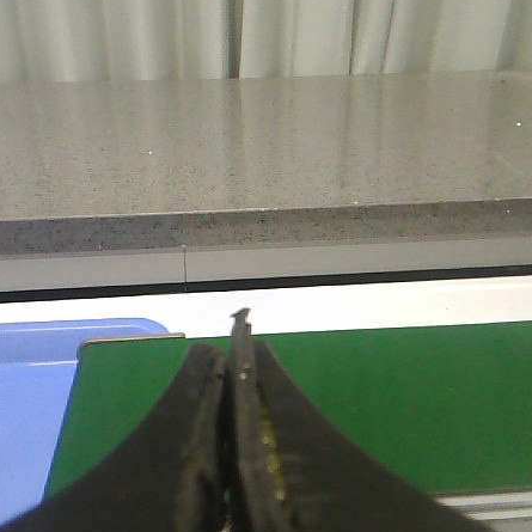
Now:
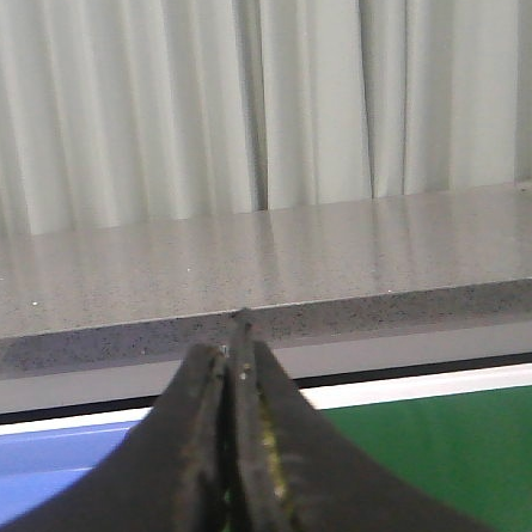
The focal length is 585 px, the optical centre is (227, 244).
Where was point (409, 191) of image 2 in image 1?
[388, 70]
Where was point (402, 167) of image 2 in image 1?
[384, 43]
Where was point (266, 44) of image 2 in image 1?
out of view
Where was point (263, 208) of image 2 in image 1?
[234, 76]
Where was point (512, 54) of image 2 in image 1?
out of view
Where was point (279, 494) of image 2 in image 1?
on the gripper
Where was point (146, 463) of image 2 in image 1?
on the gripper
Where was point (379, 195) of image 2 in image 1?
[357, 72]
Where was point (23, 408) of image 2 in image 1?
out of view
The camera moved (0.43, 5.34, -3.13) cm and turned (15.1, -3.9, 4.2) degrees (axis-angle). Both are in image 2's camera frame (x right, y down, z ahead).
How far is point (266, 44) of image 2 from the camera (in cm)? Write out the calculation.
In image 1: out of view, so can't triangulate
Estimated depth ≈ 113.8 cm
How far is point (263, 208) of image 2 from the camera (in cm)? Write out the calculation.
In image 1: (234, 76)
Lens distortion: small
Without the rotation = (234, 76) rotated by (-15.1, 3.9, -4.2) degrees = (267, 233)
Parallax in y = 233 - 208 = 25 px
Pixels from centre = 233 - 244 = -11 px
Depth = (focal length · move down - pixels from centre · move ahead) / parallax = (585 · 5.34 - (-11) · (-3.13)) / 25 = (3123.9 - 34.43) / 25 = 3089.47 / 25 = 123.6 cm
